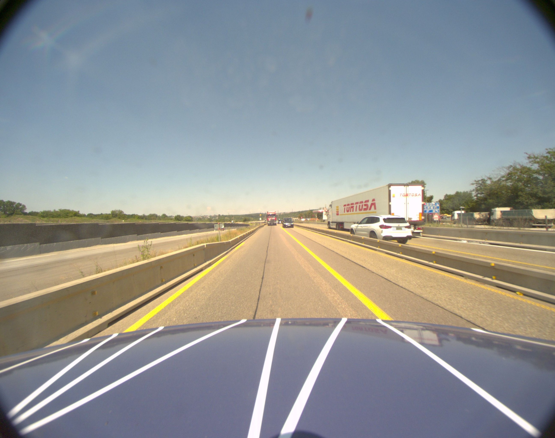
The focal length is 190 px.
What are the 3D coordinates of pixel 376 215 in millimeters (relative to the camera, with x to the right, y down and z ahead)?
(8015, -497, 15942)

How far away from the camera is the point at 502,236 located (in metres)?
9.88

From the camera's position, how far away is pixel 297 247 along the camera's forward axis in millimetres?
11289

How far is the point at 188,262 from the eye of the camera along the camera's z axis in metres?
5.55

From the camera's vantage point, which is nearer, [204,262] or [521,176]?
[204,262]

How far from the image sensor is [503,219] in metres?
36.4

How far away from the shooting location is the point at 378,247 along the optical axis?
8695 millimetres

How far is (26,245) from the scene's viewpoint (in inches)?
1079

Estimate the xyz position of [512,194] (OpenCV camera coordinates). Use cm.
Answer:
(4553, -522, 3798)

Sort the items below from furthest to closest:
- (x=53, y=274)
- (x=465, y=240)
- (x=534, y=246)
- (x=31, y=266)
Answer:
(x=31, y=266)
(x=53, y=274)
(x=465, y=240)
(x=534, y=246)

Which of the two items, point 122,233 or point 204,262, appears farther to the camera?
point 122,233

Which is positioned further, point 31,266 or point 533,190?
point 533,190

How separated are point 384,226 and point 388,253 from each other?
280cm

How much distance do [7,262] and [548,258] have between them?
43.2m

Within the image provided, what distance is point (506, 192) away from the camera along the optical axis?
38.6 meters

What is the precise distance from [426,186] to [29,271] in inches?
1214

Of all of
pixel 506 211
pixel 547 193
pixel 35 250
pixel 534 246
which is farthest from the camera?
pixel 506 211

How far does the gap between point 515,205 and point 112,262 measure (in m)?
64.6

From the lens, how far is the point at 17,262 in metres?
21.3

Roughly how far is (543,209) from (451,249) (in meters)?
43.7

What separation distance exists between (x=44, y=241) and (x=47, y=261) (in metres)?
13.9

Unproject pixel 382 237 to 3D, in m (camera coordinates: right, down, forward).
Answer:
(5.45, 0.84, 10.17)

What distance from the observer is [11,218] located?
6735 centimetres
